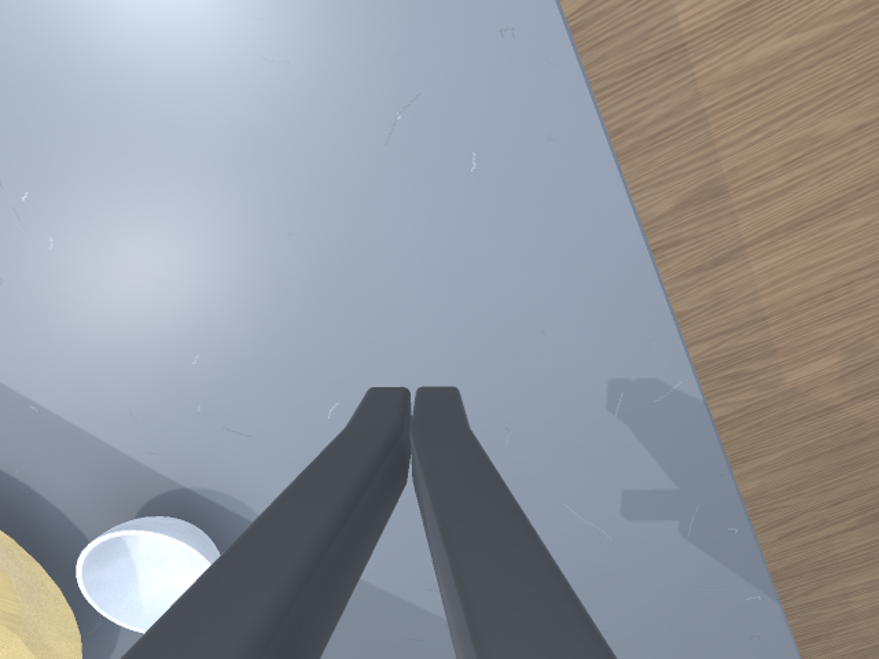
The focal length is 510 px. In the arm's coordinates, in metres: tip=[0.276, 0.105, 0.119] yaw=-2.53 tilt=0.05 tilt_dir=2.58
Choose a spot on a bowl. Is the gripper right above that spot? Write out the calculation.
Bowl: at (143, 569)
Going straight down, the gripper lands at: (429, 259)
Offset right in the picture ≈ -0.180 m
Offset up in the picture ≈ -0.185 m
Picture right, in the arm's axes = (cos(yaw), sin(yaw)) = (cos(-2.53), sin(-2.53)) = (-0.819, -0.574)
Picture up, in the arm's axes = (-sin(yaw), cos(yaw)) = (0.574, -0.819)
Move = offset right * picture right + offset up * picture up = -0.180 * (-0.819, -0.574) + (-0.185) * (0.574, -0.819) = (0.041, 0.255) m
Goal = tip + move = (0.276, 0.105) + (0.041, 0.255) = (0.317, 0.360) m
Distance to move = sqrt(0.041^2 + 0.255^2) = 0.258 m
Lined up (within 0.02 m)? 0.258 >= 0.02, so no
